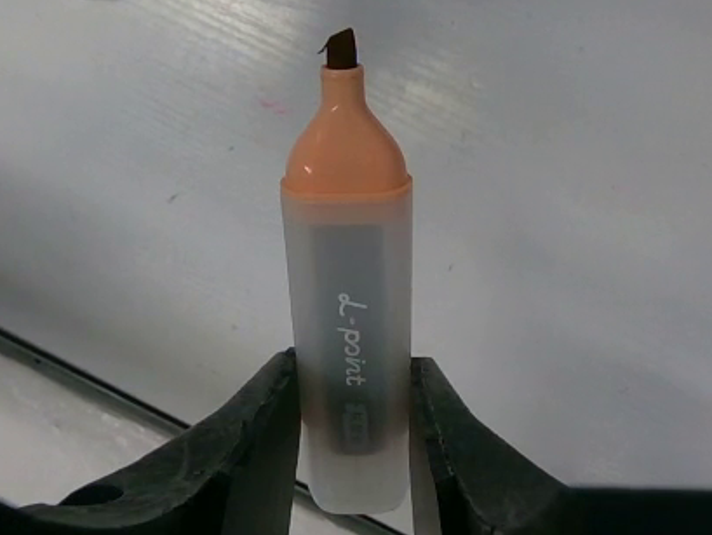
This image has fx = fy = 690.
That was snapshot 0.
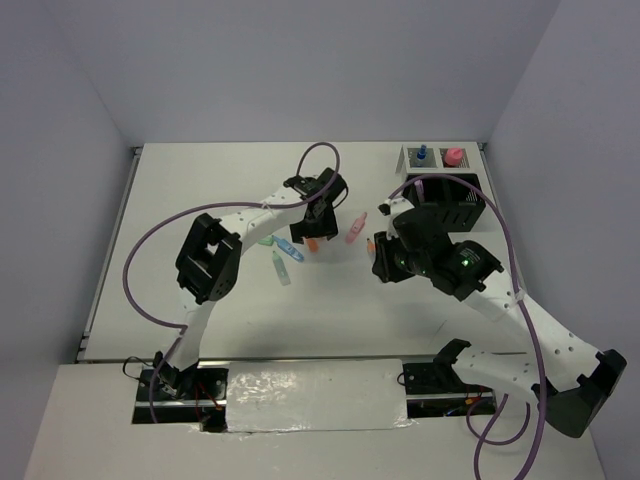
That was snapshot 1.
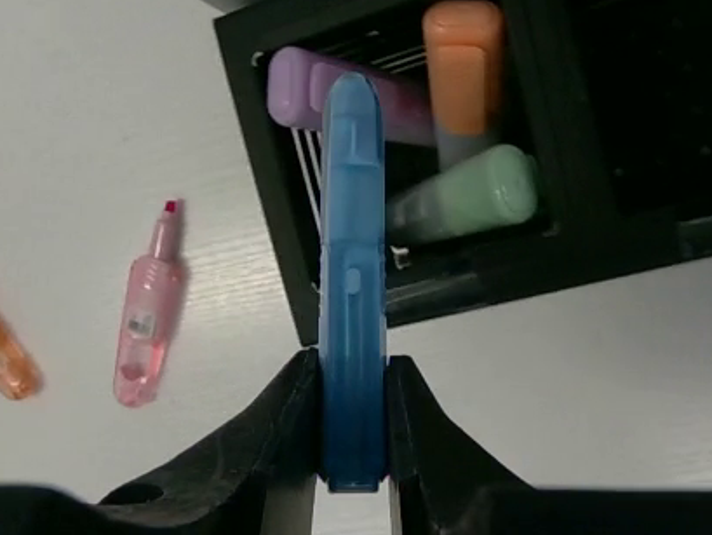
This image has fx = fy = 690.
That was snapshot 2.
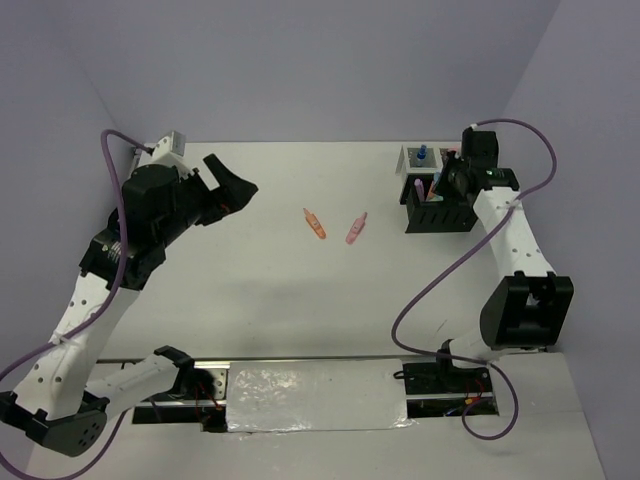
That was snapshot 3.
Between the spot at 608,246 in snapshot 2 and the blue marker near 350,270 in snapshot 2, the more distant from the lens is the spot at 608,246 in snapshot 2.
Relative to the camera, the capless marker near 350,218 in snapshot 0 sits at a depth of 4.6 inches.
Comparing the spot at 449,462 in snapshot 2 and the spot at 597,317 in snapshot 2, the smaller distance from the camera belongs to the spot at 449,462 in snapshot 2.
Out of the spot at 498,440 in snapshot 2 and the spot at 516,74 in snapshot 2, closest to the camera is the spot at 516,74 in snapshot 2.
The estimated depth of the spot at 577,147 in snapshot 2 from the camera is 7.3 inches.
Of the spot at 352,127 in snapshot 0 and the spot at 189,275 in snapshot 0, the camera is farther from the spot at 189,275 in snapshot 0.
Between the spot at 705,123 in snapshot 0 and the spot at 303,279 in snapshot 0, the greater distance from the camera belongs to the spot at 705,123 in snapshot 0.
